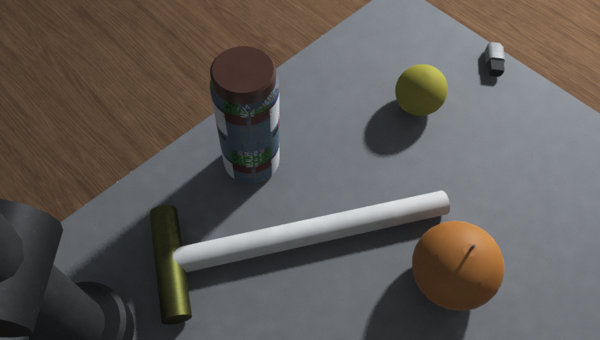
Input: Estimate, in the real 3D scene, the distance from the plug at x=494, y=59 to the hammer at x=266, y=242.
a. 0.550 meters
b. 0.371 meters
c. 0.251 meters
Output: b.
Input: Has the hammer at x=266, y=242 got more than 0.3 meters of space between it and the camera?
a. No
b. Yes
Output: b.
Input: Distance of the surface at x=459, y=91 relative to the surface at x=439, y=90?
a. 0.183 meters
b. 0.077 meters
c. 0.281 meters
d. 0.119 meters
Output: b.
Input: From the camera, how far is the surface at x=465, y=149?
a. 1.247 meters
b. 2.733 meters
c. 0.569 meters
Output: c.
